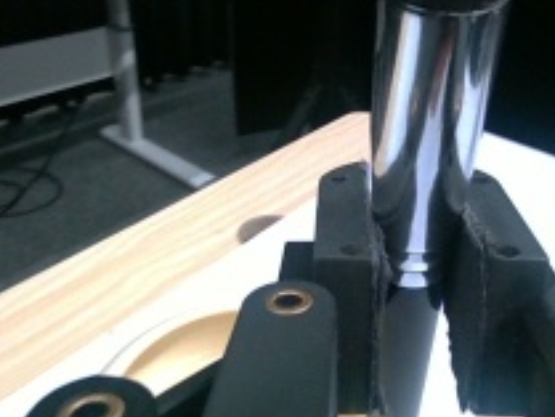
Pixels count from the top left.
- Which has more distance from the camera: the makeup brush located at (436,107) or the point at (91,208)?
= point at (91,208)
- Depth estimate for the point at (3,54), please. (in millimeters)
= 1564
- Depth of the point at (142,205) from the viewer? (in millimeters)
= 1640
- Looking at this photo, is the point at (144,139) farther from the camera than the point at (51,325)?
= yes
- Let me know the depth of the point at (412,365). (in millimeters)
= 104
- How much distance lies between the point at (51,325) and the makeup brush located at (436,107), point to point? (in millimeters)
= 351
